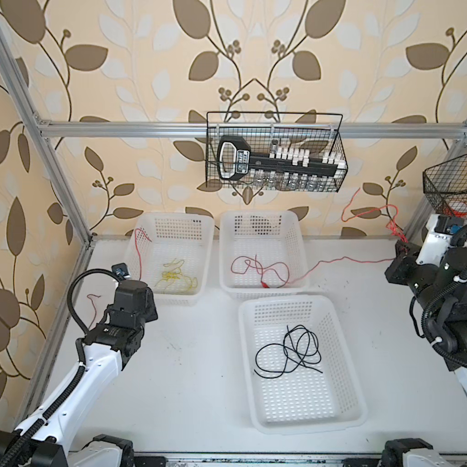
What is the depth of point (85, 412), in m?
0.495
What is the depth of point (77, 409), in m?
0.474
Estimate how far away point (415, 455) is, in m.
0.627
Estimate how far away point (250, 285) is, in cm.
109.1
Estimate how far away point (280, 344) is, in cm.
94.7
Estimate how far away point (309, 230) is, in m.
1.225
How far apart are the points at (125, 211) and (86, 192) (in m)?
0.136
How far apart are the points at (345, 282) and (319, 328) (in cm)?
22.4
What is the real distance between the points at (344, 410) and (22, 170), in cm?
103.9
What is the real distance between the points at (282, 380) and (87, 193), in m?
0.855
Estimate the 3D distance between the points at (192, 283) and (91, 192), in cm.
45.1
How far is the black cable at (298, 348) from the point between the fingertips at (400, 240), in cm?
40.1
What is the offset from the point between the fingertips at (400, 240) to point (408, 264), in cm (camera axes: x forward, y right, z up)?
-8.8, -3.2, -5.0
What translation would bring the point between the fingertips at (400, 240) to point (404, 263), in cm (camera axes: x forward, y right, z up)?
-8.8, -4.0, -4.9
